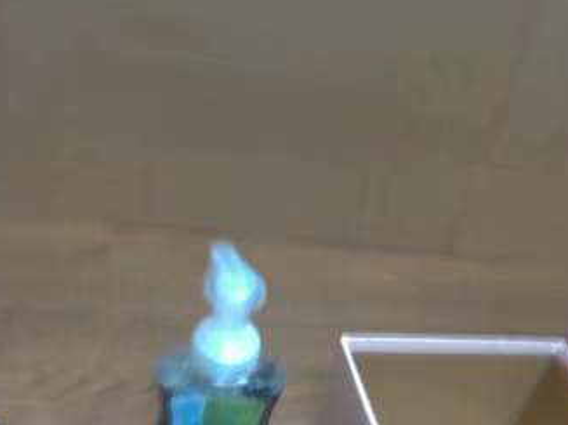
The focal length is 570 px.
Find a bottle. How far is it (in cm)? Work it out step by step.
Pixel: (219, 379)
Endpoints: (165, 355), (283, 384)
Span in the image = sqrt((283 - 165)^2 + (384 - 355)^2) = 122 px
True span: about 7.6 cm
Distance = focal length * true span / span in the image = 570 * 7.6 / 122 = 35.5 cm
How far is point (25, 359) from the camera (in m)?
0.457
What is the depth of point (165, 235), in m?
0.665
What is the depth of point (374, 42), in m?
0.585
